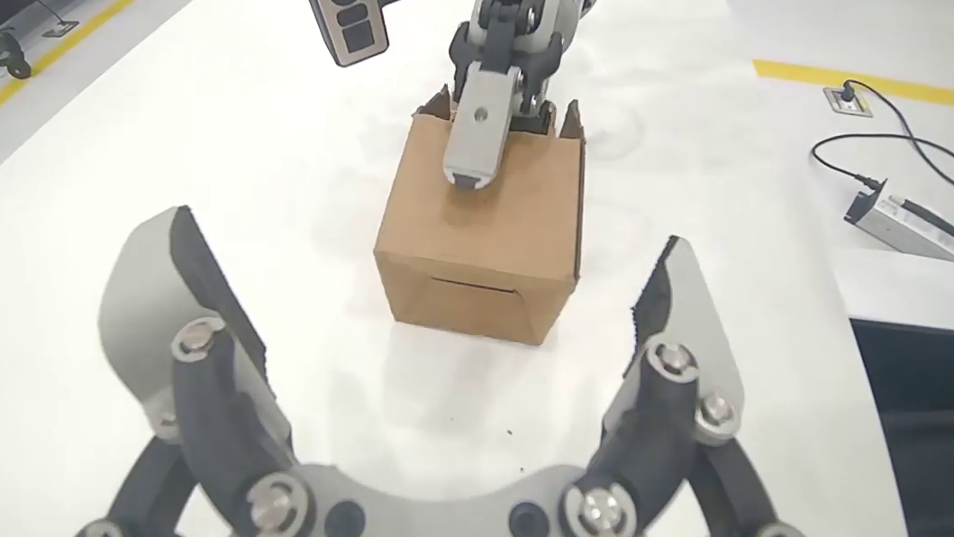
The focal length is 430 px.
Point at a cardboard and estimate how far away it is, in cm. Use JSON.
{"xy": [487, 260], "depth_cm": 17.5}
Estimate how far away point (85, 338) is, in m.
0.23
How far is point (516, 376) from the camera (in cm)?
21.8
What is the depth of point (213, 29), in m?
0.44
